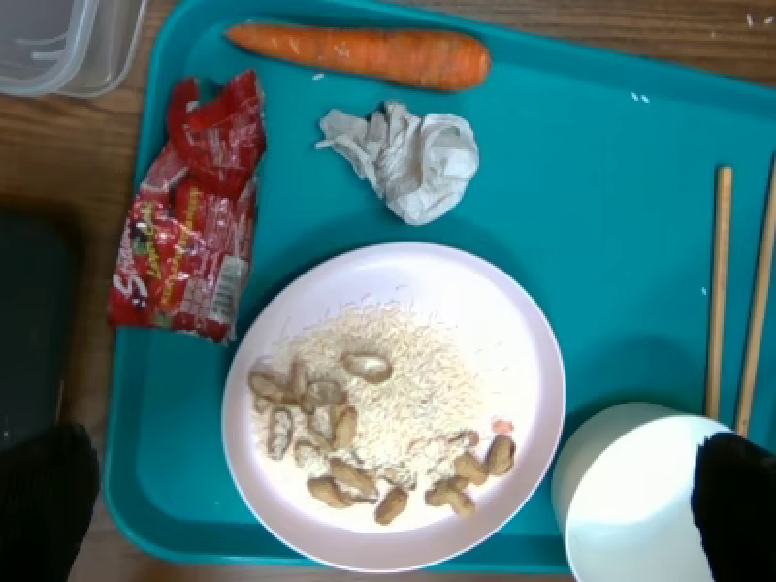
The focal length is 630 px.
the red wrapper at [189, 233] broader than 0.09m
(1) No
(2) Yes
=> 1
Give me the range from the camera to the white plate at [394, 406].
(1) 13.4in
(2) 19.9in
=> 1
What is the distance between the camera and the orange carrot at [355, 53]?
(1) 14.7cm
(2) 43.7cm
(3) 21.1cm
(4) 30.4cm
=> 4
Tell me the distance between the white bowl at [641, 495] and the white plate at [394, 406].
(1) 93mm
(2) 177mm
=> 2
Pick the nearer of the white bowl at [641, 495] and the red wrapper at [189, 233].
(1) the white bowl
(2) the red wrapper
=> 2
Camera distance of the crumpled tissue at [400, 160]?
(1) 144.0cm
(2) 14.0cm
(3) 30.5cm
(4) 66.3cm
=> 3
